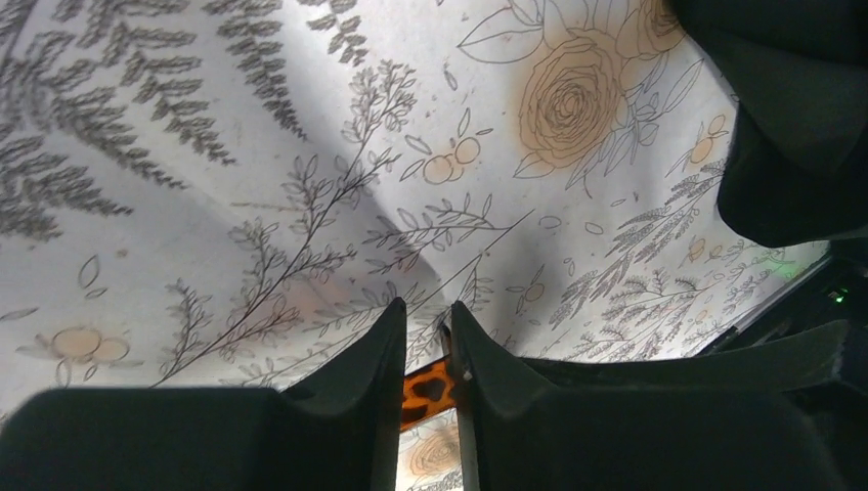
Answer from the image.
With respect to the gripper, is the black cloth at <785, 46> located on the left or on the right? right
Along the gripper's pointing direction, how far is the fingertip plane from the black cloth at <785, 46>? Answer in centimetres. 6.3
